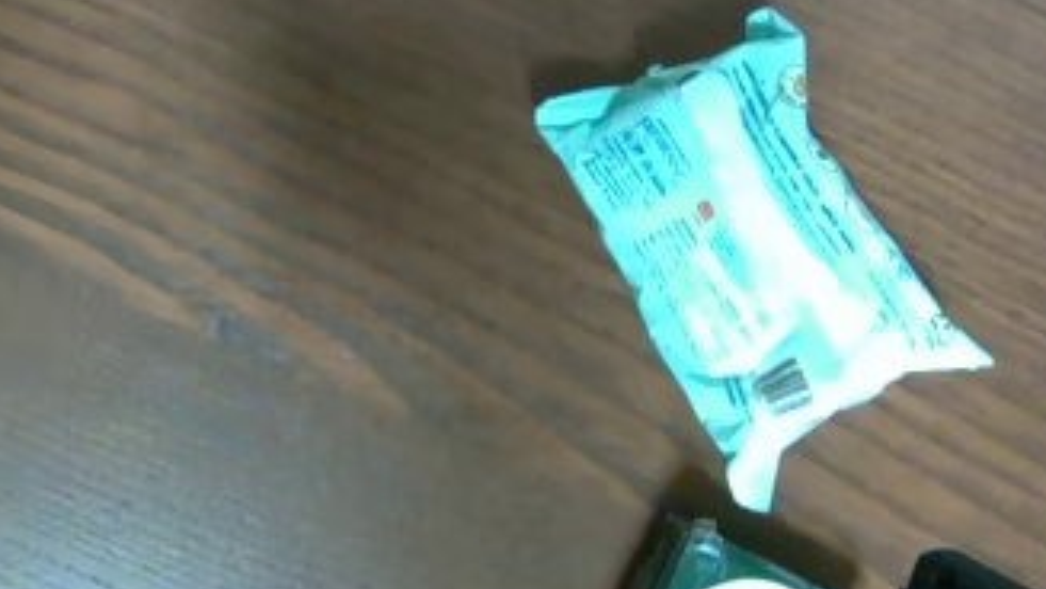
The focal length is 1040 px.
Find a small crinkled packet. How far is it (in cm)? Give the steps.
Location: (794, 318)
Edge pixels: (672, 69), (850, 405)
Size in pixels = √((850 − 672)² + (405 − 69)²) = 380 px
True size ≈ 10.0 cm
Distance = focal length × true size ÷ size in pixels = 1040 × 10.0 ÷ 380 = 27.4 cm
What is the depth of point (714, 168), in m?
0.280
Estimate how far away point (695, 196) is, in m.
0.280
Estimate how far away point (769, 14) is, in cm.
30.6
